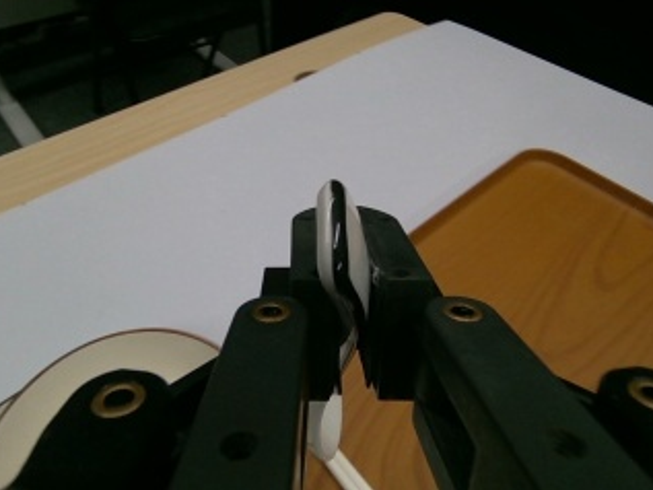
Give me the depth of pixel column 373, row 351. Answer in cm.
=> About 8.7 cm.
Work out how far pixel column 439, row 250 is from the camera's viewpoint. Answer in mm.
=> About 351 mm.
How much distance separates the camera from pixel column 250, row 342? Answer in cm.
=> About 6.7 cm.
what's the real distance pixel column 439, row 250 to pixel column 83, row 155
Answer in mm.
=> About 345 mm.
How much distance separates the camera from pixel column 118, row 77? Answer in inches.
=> About 65.5 in.
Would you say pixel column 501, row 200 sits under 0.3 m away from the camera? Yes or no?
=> No.
